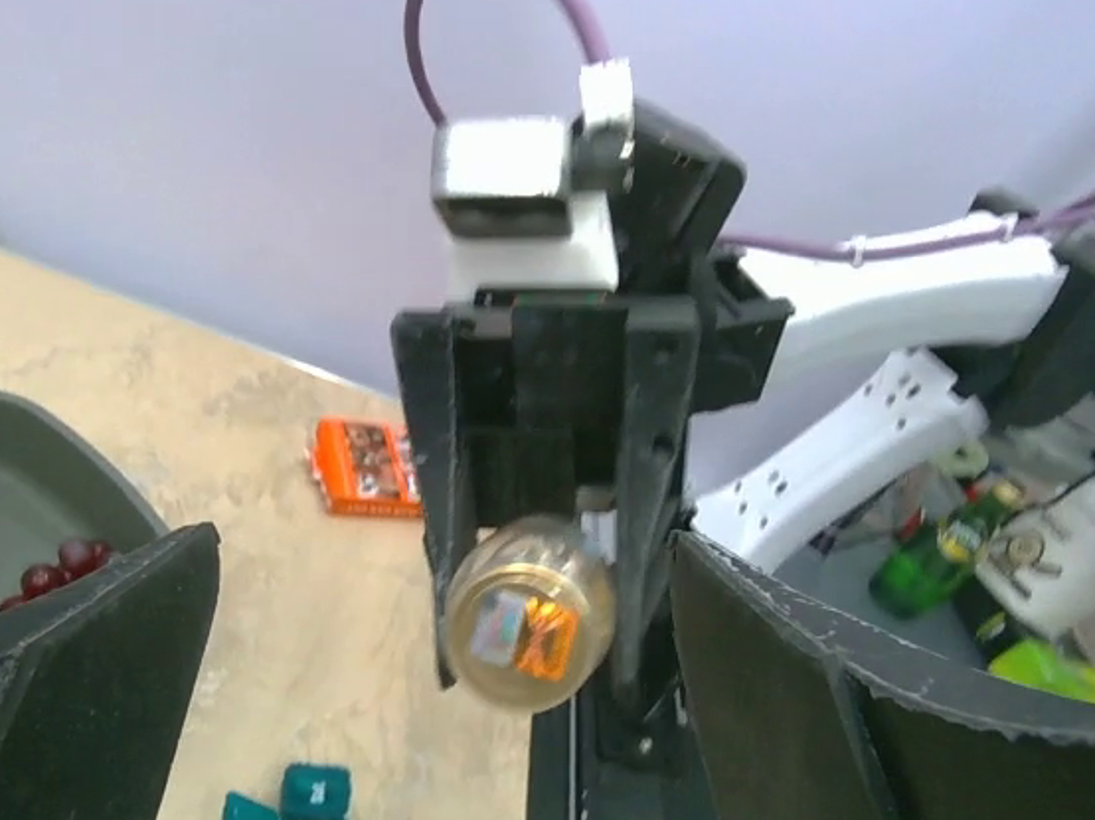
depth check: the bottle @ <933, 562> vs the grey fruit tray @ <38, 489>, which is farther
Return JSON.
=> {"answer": "bottle"}
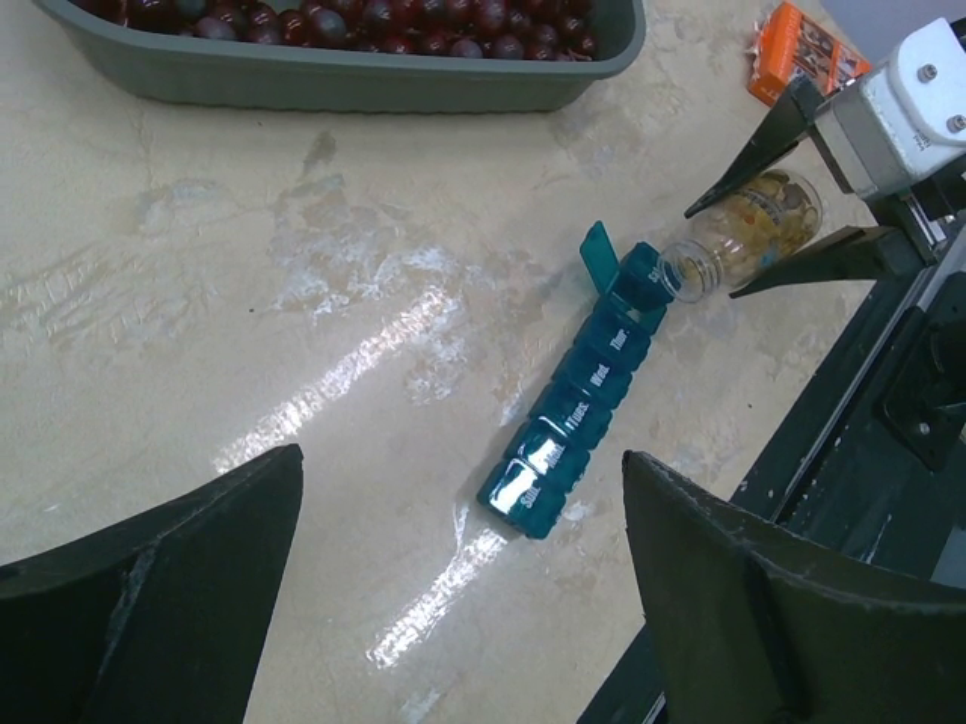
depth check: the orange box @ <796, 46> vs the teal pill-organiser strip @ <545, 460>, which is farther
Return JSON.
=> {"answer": "orange box"}
